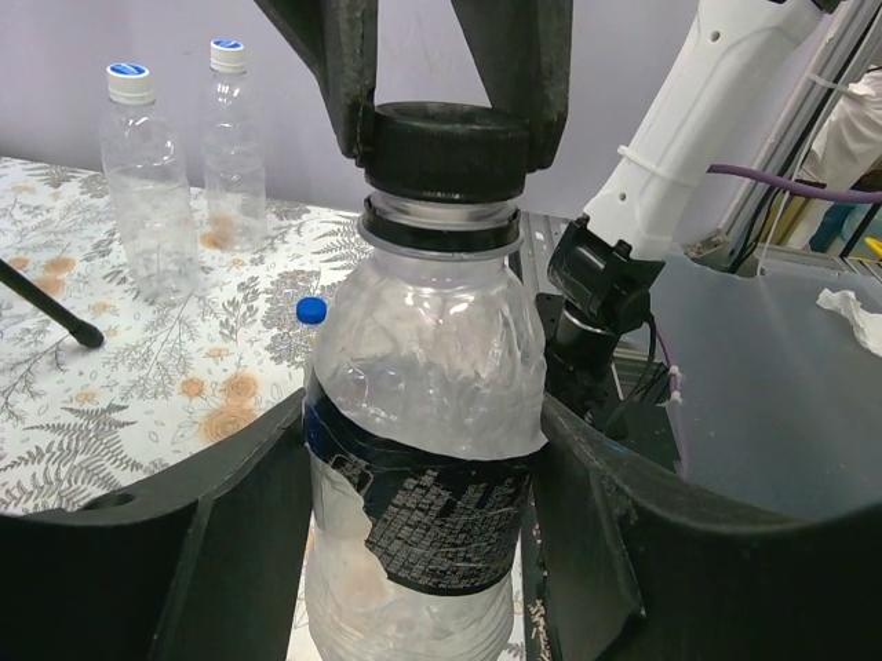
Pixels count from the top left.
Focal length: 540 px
The camera defines the axes x right, y down, z forward. What's the position of the bottle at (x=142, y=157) relative to it in cm? (-23.5, -14.6, 43.8)
